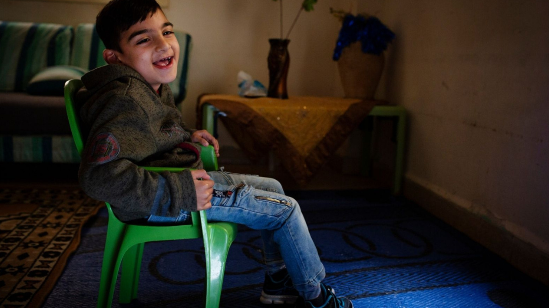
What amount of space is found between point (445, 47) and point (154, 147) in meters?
1.51

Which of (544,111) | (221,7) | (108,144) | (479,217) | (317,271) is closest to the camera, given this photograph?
(108,144)

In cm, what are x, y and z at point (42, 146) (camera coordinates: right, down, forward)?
(-115, -3, 219)

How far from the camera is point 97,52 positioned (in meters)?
2.60

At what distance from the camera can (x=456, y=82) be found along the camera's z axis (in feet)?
6.15

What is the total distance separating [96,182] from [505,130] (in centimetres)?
139

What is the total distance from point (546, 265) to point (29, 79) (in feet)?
8.65

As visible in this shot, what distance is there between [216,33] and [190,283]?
6.32ft

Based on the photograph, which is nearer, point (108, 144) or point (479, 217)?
point (108, 144)

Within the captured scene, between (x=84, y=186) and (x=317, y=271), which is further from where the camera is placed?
(x=317, y=271)

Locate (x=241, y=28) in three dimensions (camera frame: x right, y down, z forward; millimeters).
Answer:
(-214, -805, 2838)

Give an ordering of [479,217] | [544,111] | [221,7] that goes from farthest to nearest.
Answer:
1. [221,7]
2. [479,217]
3. [544,111]

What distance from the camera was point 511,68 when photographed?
5.08 ft

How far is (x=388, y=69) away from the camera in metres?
2.53

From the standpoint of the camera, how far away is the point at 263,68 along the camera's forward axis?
9.53 ft

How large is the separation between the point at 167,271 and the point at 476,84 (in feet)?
4.41

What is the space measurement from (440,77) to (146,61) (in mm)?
1448

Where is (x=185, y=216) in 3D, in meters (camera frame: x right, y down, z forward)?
(-0.19, 0.13, 0.94)

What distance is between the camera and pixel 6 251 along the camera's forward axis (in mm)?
1434

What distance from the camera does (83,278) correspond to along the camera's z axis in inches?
51.0

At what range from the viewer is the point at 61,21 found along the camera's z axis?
9.01 ft

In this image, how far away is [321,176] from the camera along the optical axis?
2.73m
